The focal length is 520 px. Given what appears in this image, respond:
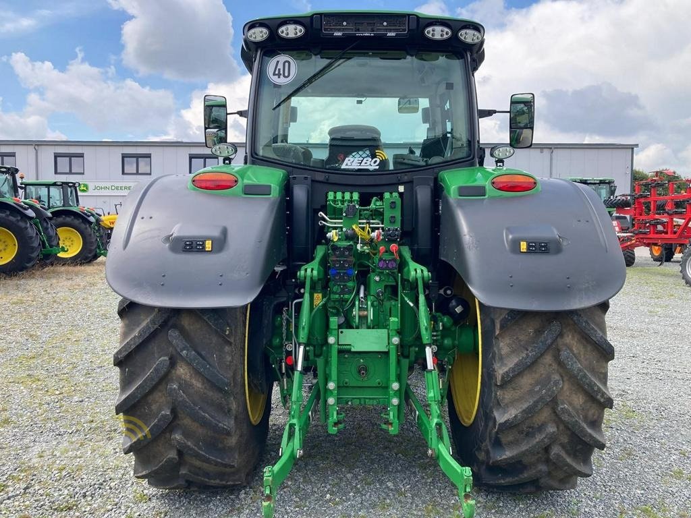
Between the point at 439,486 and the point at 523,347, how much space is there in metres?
0.86

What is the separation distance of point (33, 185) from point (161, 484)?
607 inches

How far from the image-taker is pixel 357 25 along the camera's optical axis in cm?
280

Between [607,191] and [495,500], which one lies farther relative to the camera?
[607,191]

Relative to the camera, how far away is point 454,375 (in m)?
2.87

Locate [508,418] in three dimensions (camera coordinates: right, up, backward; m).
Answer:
(0.65, -0.64, -2.07)

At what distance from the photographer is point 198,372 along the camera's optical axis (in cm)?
207

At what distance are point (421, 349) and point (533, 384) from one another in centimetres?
60

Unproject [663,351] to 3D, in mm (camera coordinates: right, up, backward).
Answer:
(3376, -977, -5473)

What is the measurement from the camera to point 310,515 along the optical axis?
7.36 ft

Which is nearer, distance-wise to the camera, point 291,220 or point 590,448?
point 590,448

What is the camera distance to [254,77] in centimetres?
297

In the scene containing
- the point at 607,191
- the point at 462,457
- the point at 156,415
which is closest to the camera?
the point at 156,415

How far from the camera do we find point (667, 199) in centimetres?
1419

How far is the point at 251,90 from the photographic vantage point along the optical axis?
299 cm

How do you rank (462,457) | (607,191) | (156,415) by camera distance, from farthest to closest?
1. (607,191)
2. (462,457)
3. (156,415)

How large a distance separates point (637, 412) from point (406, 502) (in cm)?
218

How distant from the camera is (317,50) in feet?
9.61

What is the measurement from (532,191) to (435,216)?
0.61m

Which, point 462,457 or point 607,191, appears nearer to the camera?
point 462,457

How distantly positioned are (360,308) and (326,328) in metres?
0.20

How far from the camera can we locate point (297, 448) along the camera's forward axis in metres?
2.05

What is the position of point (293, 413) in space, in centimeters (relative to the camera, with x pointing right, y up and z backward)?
(-22, -64, -213)
